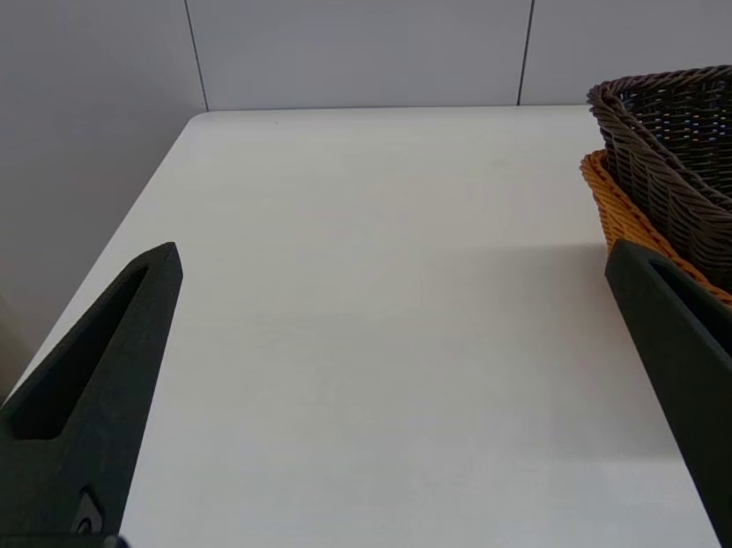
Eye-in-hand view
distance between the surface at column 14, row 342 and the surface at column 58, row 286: 18.6 cm
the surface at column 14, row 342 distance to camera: 100.1 cm
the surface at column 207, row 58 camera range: 68.5 cm
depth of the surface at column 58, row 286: 91.4 cm
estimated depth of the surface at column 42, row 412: 7.9 cm
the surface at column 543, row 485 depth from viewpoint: 31.6 cm
